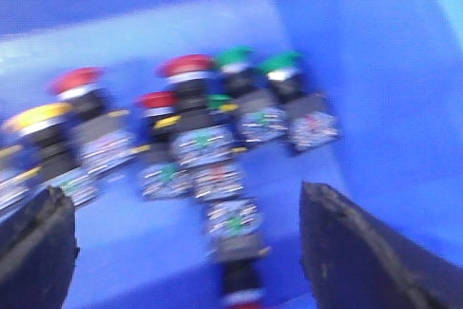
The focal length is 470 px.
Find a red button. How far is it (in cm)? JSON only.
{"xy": [193, 63], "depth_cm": 32.1}
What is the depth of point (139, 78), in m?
0.371
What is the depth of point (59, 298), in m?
0.111
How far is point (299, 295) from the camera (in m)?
0.336
